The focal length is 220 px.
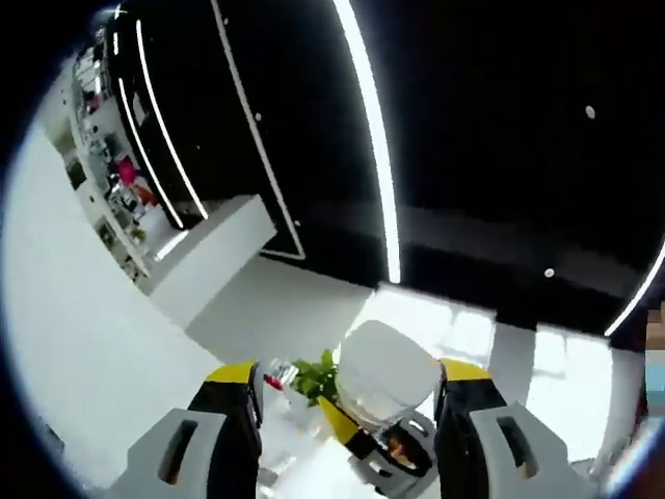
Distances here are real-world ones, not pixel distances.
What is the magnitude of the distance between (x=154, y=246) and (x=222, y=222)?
2.366m

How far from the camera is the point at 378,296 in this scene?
292.6 centimetres

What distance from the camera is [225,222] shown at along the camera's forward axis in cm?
257.5

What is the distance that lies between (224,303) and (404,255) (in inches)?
107.35

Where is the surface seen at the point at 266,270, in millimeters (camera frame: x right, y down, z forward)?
(-1258, 153, 3464)

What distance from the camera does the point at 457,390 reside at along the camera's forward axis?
7.1 cm

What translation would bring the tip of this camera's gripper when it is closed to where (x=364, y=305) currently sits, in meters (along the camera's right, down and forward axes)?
(0.278, 0.518, 2.703)

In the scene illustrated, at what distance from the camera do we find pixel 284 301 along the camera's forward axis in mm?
2991

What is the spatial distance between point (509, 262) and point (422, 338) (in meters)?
1.369

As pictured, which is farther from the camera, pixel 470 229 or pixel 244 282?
pixel 244 282

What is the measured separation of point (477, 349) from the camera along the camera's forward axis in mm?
2137

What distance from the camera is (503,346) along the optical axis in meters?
2.059

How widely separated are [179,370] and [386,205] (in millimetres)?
1899

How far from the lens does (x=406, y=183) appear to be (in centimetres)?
201.0

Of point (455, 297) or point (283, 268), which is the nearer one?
point (455, 297)

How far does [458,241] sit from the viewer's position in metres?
2.150

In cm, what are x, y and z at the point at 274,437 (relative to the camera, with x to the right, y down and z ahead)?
(-15.4, 39.6, 36.1)

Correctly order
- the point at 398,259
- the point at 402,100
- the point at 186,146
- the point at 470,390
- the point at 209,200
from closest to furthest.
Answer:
the point at 470,390, the point at 402,100, the point at 398,259, the point at 186,146, the point at 209,200

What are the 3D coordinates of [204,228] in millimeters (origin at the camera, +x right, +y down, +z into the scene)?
(-1885, -452, 2533)

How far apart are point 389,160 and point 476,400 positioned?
181.1 cm

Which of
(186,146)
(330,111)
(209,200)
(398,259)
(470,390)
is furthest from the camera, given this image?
(209,200)

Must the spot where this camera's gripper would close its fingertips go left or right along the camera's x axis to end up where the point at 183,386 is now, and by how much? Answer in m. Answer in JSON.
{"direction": "left", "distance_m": 0.275}

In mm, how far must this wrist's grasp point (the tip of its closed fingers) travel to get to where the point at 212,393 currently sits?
78

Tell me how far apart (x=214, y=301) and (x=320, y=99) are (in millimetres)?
3201

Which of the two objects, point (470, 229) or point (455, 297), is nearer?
point (470, 229)

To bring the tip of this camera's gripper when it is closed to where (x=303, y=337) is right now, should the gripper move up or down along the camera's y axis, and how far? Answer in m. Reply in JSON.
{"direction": "down", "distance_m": 0.882}

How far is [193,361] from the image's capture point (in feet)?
1.582
